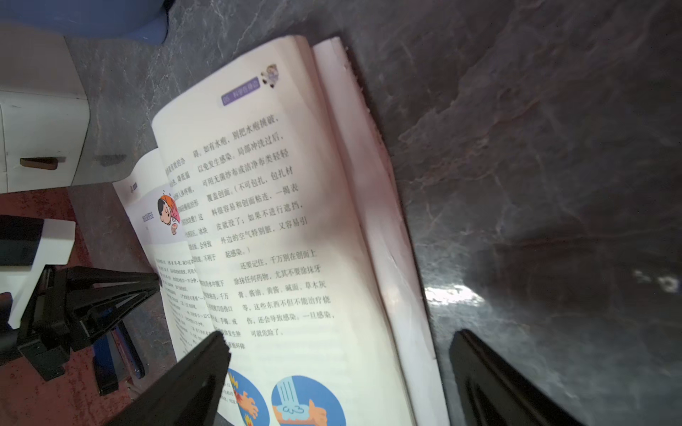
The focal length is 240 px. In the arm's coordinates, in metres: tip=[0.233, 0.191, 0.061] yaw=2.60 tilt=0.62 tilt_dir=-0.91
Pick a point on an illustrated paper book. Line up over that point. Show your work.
Illustrated paper book: at (261, 205)
Where the gripper would land: (383, 291)
Offset right in the image ≈ -0.063 m
Offset up in the image ≈ 0.041 m
Image right, in the arm's axes = (cos(yaw), sin(yaw)) = (cos(2.60), sin(2.60)) = (-0.857, 0.516)
Image up, in the arm's axes = (-sin(yaw), cos(yaw)) = (-0.516, -0.857)
Move = offset right * image right + offset up * image up = -0.063 * (-0.857, 0.516) + 0.041 * (-0.516, -0.857) = (0.033, -0.068) m
New position = tip + move = (0.233, 0.191) + (0.033, -0.068) = (0.266, 0.123) m
Length of the move = sqrt(0.033^2 + (-0.068)^2) = 0.076 m
Lined up before the move (within 0.02 m)? 0.076 >= 0.02, so no
